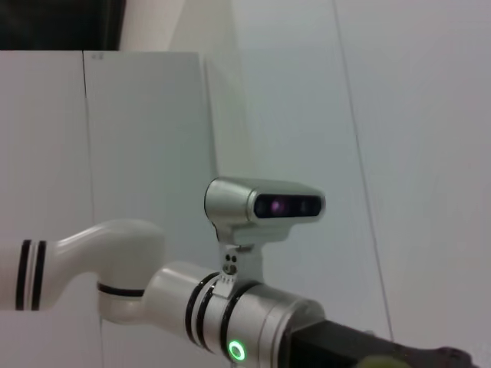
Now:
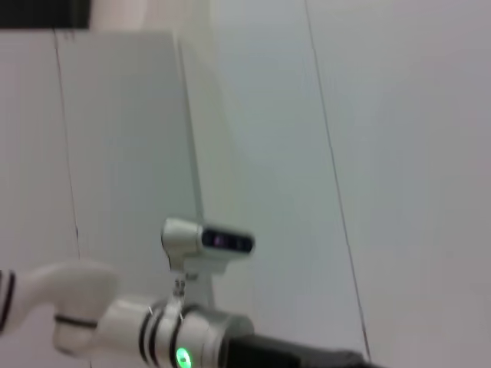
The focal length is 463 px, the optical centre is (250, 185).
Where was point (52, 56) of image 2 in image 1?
[79, 74]
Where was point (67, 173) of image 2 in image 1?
[88, 192]
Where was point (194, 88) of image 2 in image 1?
[219, 108]
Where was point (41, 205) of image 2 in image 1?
[61, 223]
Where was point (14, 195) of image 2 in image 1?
[34, 212]
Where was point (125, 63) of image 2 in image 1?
[151, 82]
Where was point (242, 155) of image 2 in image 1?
[266, 176]
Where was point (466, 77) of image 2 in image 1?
out of view
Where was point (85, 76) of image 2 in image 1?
[111, 95]
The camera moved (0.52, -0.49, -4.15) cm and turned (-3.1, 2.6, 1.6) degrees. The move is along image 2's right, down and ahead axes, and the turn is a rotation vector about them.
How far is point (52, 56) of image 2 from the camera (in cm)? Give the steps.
Same point in image 1: (79, 74)
Lens distortion: small
Without the rotation = (79, 74) rotated by (3.1, -2.6, -1.6) degrees = (48, 50)
Shift in y = 50 - 56 = -6 px, too small to triangulate
Depth ≈ 131.1 cm
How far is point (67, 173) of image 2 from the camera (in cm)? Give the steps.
Same point in image 1: (88, 192)
Lens distortion: small
Without the rotation = (88, 192) rotated by (3.1, -2.6, -1.6) degrees = (64, 172)
Shift in x = 64 - 67 = -3 px, too small to triangulate
Depth ≈ 130.0 cm
